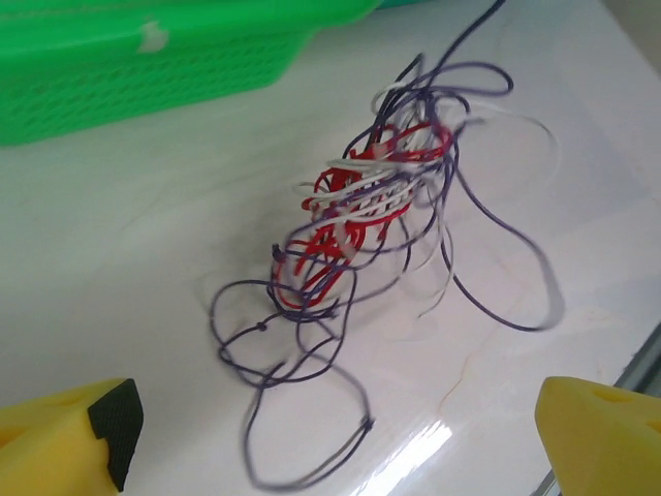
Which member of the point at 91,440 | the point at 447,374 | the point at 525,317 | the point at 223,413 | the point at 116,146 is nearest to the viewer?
the point at 91,440

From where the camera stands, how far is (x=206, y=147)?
24.1 cm

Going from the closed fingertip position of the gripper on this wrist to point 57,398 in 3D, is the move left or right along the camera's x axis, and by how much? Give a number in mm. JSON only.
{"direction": "left", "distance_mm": 58}

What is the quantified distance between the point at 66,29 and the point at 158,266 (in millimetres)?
112

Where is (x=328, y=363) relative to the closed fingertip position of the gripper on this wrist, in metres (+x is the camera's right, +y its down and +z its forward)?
(-0.003, 0.029, 0.130)

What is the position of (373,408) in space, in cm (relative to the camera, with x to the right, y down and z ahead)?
(2.3, 8.9, 22.3)

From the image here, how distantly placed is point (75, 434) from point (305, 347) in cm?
15.2

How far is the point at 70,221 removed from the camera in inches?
7.81

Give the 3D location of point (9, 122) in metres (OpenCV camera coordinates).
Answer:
(-0.144, -0.056, 0.180)

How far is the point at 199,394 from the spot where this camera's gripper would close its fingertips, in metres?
0.124

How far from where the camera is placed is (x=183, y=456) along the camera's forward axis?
0.182m

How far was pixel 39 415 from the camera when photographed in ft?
0.242

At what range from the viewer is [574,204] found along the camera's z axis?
357 millimetres

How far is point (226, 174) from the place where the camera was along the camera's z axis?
24.0cm

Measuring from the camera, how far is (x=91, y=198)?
0.206 m

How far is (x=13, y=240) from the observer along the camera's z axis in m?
0.187

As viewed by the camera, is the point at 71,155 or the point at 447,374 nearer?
the point at 71,155

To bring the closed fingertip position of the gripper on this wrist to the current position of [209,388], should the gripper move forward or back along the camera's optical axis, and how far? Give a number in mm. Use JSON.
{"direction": "forward", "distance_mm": 102}

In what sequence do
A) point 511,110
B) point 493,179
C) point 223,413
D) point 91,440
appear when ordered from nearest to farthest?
1. point 91,440
2. point 223,413
3. point 493,179
4. point 511,110

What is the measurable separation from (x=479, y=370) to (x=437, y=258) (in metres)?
0.077

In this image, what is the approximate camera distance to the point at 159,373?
19.0 cm

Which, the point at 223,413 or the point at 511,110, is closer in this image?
the point at 223,413

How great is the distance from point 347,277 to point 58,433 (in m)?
0.186

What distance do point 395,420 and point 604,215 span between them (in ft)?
0.942

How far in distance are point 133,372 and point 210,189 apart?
0.104 m

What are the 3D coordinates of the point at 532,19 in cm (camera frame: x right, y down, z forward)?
(22.4, -25.3, 44.6)

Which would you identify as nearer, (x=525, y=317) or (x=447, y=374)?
(x=447, y=374)
